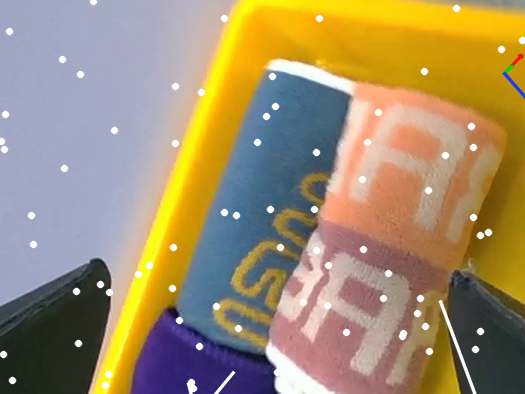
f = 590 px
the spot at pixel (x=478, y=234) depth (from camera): 25.5 centimetres
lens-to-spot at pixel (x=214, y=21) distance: 30.6 centimetres
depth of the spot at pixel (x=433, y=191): 21.8 centimetres
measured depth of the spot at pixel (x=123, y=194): 29.7 centimetres
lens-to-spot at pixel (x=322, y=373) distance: 22.7 centimetres
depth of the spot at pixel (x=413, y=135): 22.2 centimetres
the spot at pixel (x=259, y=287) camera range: 26.7 centimetres
